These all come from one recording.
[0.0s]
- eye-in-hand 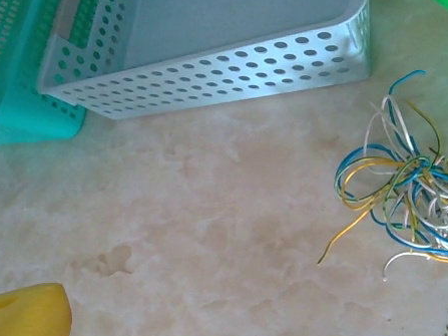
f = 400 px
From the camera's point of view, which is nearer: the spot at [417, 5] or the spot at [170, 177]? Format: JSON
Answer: {"answer": "spot at [417, 5]"}
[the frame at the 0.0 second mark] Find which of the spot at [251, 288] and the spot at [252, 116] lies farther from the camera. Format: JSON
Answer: {"answer": "spot at [252, 116]"}
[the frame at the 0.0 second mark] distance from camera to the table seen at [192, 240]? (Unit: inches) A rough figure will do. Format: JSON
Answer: {"answer_in": 13}
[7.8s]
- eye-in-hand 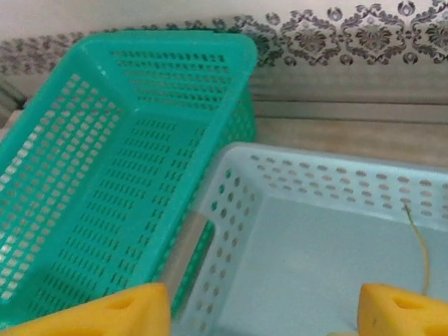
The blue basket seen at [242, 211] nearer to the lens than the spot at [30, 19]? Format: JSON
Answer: {"answer": true}
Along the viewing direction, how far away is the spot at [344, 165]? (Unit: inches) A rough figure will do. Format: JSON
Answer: {"answer_in": 11}
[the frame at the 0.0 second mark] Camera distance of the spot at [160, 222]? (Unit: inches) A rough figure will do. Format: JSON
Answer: {"answer_in": 14}
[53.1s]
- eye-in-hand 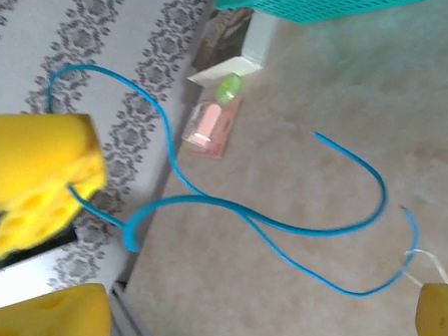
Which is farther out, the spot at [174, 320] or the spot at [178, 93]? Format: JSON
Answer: {"answer": "spot at [178, 93]"}
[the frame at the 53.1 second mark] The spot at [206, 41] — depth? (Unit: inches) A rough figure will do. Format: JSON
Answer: {"answer_in": 25}
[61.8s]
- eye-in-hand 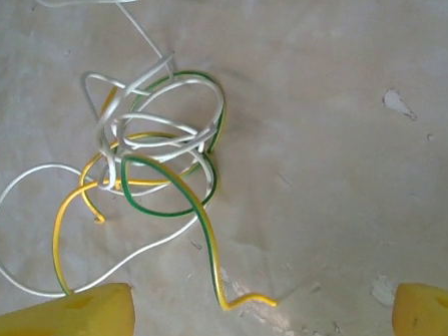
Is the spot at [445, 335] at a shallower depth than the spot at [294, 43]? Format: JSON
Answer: {"answer": true}
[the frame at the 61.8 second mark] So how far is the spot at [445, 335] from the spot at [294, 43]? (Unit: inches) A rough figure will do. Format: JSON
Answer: {"answer_in": 4}
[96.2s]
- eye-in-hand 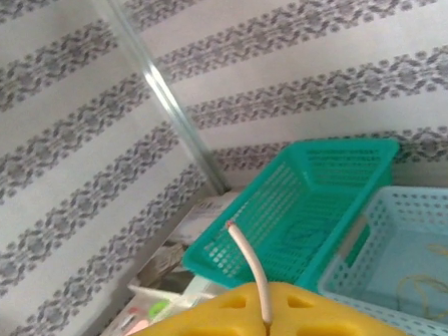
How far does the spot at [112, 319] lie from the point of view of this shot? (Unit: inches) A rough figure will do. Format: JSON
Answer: {"answer_in": 35}
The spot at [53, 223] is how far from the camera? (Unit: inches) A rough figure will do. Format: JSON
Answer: {"answer_in": 32}
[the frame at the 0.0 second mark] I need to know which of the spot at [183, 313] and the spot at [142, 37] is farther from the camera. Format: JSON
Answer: {"answer": "spot at [142, 37]"}
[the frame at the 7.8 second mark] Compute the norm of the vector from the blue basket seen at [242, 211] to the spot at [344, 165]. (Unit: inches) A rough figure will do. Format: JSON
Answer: {"answer_in": 4}
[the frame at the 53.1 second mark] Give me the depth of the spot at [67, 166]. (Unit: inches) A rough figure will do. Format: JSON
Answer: {"answer_in": 5}
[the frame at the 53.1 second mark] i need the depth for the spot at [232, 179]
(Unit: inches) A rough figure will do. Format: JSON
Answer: {"answer_in": 19}
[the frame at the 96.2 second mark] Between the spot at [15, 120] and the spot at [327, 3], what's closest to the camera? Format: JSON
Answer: {"answer": "spot at [327, 3]"}
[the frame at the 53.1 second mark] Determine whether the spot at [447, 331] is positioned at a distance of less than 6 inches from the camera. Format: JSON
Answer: {"answer": true}
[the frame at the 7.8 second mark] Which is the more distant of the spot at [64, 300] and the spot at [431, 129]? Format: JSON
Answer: {"answer": "spot at [64, 300]"}
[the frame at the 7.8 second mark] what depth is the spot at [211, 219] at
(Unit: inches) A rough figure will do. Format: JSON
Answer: {"answer_in": 13}
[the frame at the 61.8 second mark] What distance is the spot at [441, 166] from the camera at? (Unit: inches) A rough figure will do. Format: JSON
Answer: {"answer_in": 4}
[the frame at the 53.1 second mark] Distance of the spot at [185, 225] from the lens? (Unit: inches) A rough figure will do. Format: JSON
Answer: {"answer_in": 22}
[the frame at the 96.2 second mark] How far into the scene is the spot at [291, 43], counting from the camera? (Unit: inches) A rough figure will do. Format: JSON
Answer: {"answer_in": 27}
